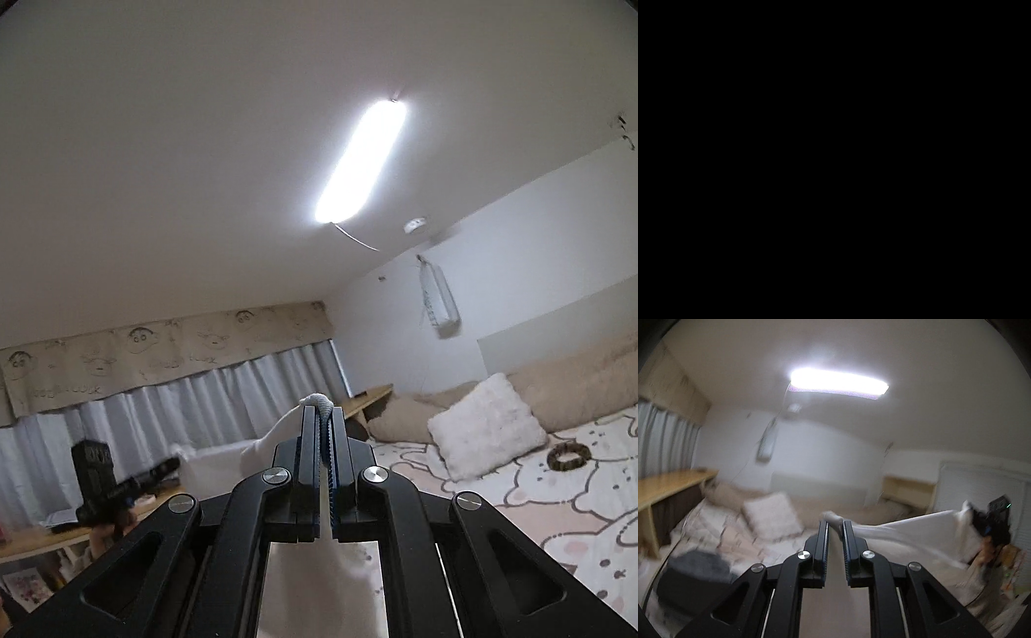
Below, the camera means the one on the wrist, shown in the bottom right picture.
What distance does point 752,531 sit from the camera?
89.1 cm

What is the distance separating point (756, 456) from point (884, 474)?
158.1cm

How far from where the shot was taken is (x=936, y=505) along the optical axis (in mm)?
1289

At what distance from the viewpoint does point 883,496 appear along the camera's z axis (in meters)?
2.01

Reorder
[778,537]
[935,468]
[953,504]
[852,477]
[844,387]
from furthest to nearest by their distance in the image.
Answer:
[852,477], [935,468], [953,504], [778,537], [844,387]

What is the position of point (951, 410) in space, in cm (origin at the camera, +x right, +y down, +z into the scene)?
(73.1, -48.1, 63.5)

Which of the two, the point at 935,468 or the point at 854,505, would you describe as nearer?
the point at 935,468

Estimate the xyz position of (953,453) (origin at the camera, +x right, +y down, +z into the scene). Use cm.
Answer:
(124.5, -34.9, 116.6)

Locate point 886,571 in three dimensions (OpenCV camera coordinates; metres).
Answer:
(0.026, 0.042, 0.064)

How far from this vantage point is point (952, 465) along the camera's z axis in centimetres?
118.4

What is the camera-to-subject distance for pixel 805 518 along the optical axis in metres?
1.23

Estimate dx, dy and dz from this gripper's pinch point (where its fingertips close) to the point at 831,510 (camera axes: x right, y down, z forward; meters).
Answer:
(-0.019, 0.187, 1.343)

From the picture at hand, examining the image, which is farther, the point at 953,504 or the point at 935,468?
the point at 935,468

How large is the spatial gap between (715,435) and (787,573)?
1542 mm

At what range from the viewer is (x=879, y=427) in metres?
1.26

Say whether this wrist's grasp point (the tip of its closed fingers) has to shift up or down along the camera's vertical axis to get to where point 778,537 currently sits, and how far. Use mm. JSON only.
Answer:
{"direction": "down", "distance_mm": 298}

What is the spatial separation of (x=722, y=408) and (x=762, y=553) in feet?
4.36

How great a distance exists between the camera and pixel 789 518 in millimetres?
1073

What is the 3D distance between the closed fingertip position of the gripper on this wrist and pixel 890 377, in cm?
76.2

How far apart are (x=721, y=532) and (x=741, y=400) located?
3.572 ft

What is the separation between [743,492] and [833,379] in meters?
1.05

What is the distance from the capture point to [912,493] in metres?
1.83

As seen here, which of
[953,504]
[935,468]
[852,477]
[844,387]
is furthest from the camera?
[852,477]

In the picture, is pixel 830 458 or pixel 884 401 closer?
pixel 884 401

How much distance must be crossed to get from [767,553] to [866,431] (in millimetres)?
1356

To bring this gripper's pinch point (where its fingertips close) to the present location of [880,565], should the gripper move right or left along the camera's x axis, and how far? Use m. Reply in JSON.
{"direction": "right", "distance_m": 0.025}

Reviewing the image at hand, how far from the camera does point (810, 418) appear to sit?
1.35 m
